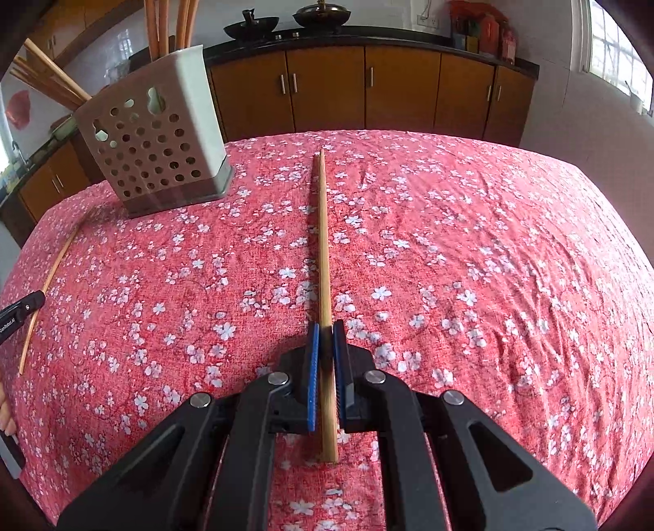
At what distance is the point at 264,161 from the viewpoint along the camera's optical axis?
25.8cm

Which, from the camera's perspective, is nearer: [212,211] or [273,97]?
[212,211]

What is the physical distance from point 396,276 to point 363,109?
131.5cm

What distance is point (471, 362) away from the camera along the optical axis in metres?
0.114

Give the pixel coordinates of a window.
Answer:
[617, 53]

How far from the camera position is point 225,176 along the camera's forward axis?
0.225 m

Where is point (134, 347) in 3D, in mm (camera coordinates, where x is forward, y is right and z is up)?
(126, -129, -55)

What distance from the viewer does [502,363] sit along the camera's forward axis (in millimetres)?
110

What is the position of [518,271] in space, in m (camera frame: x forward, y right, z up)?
(0.150, 0.143, -0.004)

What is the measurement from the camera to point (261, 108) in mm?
1096

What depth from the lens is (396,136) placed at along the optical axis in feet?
0.958

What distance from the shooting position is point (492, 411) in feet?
0.310

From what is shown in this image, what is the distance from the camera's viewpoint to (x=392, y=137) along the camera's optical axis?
291 millimetres

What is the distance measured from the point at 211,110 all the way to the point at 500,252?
27.1 cm

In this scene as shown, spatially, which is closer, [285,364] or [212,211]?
[285,364]

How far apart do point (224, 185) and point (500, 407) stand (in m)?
0.279

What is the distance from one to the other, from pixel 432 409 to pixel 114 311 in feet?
0.701

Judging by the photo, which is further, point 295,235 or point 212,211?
point 212,211
